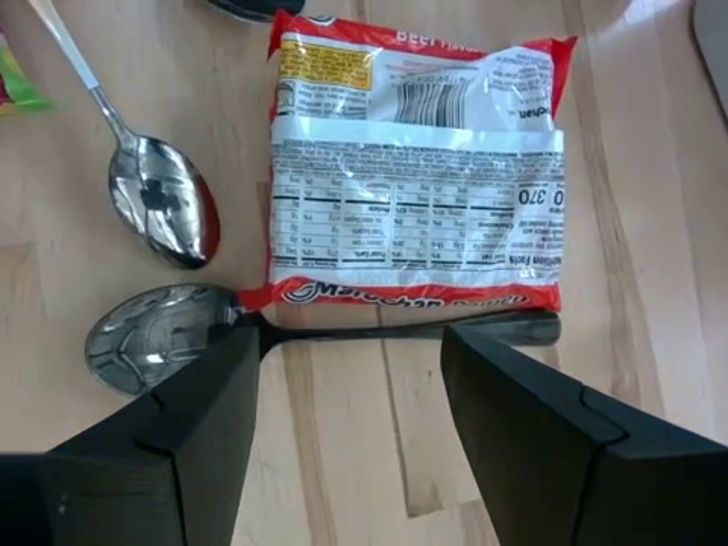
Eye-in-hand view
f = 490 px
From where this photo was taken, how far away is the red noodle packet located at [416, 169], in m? 0.190 meters or so.
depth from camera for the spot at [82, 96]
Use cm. Around 18.2 centimeters.
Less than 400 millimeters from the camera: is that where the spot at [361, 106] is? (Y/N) Y.
